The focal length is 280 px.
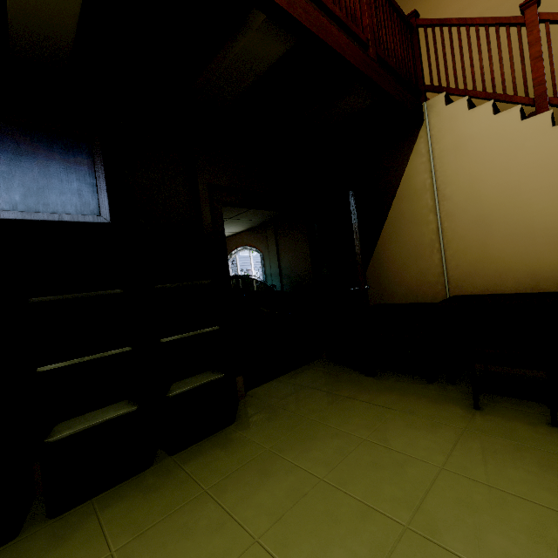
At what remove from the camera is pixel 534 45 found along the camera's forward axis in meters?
2.52

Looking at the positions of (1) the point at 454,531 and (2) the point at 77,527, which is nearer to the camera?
(1) the point at 454,531

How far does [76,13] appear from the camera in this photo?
1547 millimetres

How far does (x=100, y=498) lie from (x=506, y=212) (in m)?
4.02

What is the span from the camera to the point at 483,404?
7.47 ft

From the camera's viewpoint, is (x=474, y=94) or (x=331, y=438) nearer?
(x=331, y=438)

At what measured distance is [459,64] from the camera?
13.5 feet

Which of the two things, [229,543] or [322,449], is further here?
[322,449]

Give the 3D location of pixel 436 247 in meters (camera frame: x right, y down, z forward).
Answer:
(1.80, -0.36, 3.20)

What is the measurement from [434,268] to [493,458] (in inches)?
80.0

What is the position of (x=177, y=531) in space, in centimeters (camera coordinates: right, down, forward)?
(-52, 129, 143)

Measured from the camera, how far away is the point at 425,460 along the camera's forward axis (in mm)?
1720

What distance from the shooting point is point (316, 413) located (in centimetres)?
246

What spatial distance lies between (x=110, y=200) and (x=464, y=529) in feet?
9.85

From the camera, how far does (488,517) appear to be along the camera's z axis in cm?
130

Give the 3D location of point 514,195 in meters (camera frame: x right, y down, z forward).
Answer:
(2.25, -0.80, 2.67)

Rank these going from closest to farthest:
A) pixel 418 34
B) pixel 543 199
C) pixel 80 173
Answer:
pixel 80 173 → pixel 543 199 → pixel 418 34

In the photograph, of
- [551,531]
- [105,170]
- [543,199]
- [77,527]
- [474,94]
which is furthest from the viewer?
[474,94]

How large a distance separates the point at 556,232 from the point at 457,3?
12.9 ft

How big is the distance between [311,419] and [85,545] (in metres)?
1.59

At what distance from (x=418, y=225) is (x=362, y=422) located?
2.31 meters

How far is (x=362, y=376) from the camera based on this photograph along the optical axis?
3191 millimetres

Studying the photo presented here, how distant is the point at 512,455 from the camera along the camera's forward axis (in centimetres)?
168
